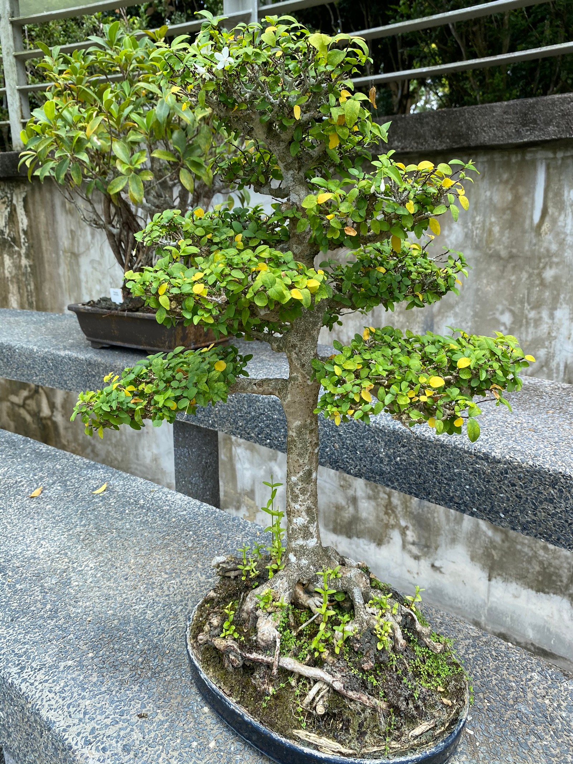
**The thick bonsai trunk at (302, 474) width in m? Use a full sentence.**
A gripper closing on the thick bonsai trunk at (302, 474) needs an opening of about 0.034 m.

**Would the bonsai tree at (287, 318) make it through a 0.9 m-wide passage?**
yes

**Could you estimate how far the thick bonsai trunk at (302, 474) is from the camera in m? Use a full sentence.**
The thick bonsai trunk at (302, 474) appears at a camera distance of 0.887 m.

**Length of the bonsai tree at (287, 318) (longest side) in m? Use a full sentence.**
The length of the bonsai tree at (287, 318) is about 0.773 m.

